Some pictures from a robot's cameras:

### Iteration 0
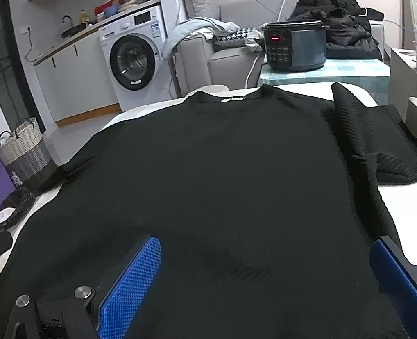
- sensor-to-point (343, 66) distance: 97 cm

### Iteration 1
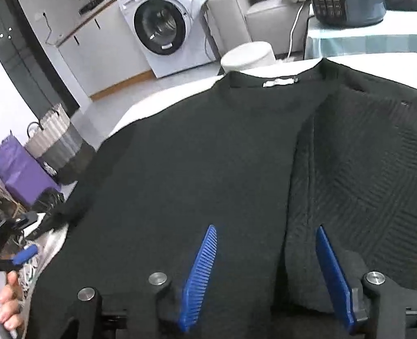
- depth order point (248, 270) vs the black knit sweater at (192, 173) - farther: the black knit sweater at (192, 173)
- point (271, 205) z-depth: 23 cm
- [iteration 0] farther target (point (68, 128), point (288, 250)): point (68, 128)
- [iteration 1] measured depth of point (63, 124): 155 cm
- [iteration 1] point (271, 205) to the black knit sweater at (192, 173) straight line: 11 cm
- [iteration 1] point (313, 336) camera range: 14 cm
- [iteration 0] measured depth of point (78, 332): 6 cm
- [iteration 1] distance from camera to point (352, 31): 63 cm
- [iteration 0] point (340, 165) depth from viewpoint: 30 cm
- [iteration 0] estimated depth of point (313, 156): 33 cm
